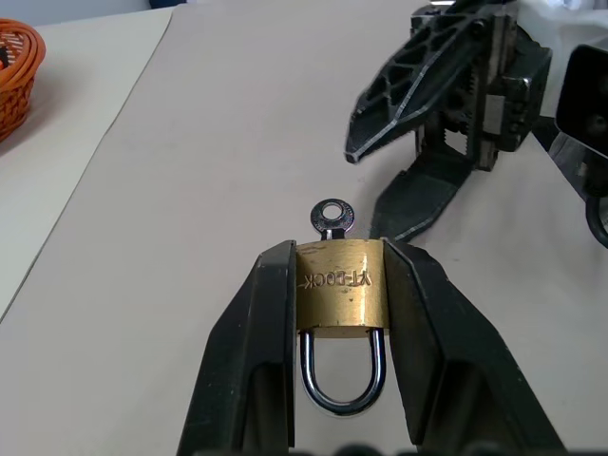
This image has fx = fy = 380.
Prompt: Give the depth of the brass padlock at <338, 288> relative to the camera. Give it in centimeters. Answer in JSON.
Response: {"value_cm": 8.9}

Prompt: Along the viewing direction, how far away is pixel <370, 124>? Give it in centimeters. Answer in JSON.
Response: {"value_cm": 11.9}

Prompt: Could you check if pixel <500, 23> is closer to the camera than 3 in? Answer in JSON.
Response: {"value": false}

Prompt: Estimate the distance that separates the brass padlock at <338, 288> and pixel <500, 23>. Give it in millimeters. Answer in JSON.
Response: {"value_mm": 112}

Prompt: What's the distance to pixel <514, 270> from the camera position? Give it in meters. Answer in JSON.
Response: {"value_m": 0.205}

